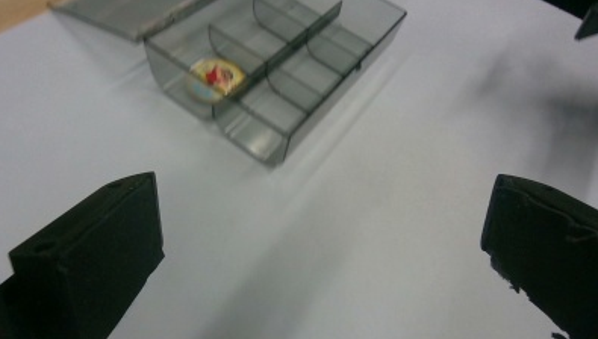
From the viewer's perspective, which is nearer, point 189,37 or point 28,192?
point 28,192

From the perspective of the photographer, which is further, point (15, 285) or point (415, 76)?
point (415, 76)

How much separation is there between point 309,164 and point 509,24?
1.064 ft

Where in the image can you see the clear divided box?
(273, 74)

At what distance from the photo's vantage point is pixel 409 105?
0.296 metres

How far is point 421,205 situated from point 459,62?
18.0 cm

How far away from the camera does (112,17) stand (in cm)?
28.5

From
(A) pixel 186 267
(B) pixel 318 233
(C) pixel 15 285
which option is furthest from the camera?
(B) pixel 318 233

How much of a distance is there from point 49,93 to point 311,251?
0.222 m

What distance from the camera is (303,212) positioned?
0.225m

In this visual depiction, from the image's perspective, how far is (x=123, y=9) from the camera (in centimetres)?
29.1

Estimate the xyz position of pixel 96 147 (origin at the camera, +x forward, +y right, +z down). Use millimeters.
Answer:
(221, -140, -15)

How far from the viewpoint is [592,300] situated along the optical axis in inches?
2.41

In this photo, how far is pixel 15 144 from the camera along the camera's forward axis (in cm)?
21.2

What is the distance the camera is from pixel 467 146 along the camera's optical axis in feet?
0.931

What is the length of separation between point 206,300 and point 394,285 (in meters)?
0.117

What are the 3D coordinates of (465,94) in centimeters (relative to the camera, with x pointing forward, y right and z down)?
(31.6, 15.8, -7.1)

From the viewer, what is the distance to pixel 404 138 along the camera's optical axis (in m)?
0.275
